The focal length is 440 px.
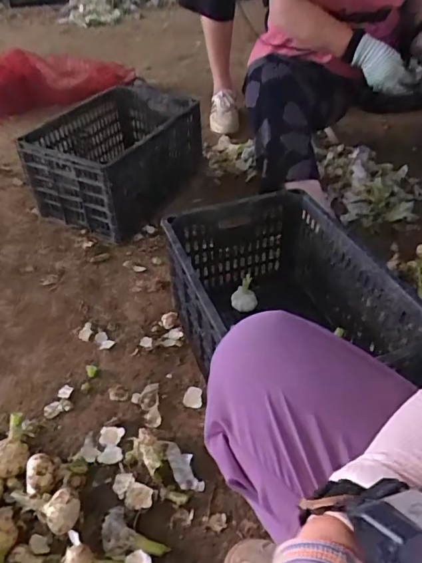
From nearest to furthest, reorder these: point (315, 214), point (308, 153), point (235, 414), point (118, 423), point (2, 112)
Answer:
1. point (235, 414)
2. point (118, 423)
3. point (315, 214)
4. point (308, 153)
5. point (2, 112)

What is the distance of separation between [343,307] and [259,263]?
0.213m

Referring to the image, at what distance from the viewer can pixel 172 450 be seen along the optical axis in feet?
2.272

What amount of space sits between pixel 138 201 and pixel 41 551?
2.838 ft

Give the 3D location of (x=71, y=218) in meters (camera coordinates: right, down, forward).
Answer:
(-0.369, -0.166, 1.163)

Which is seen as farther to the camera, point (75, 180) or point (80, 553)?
point (75, 180)

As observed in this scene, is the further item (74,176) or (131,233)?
(131,233)

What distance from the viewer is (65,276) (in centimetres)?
102.9

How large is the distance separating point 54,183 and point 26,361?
464mm

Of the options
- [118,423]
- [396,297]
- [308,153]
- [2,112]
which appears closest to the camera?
[396,297]

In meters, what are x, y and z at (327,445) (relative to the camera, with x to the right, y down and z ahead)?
(0.084, 0.118, 0.316)

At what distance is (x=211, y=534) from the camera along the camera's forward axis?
2.032ft

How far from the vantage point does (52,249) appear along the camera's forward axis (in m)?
1.097

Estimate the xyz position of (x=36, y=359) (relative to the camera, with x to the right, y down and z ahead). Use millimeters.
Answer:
(-343, 153, 862)

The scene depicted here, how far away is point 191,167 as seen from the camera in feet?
4.424

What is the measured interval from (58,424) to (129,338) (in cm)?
21.6

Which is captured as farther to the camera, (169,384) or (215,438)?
(169,384)

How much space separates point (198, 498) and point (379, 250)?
31.03 inches

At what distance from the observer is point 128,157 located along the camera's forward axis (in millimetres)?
1156

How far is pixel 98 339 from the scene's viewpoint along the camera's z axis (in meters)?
0.890

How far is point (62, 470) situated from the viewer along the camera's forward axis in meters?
0.673

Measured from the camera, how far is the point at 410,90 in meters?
1.130

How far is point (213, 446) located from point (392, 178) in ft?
3.820
